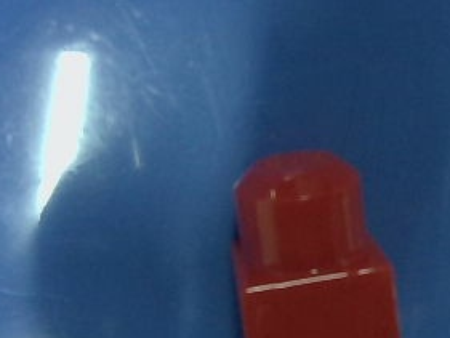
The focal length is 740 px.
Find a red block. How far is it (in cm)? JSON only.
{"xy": [316, 279], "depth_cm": 14.4}
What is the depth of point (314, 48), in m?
0.163
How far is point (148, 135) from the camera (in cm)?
16.3
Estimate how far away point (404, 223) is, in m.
0.175
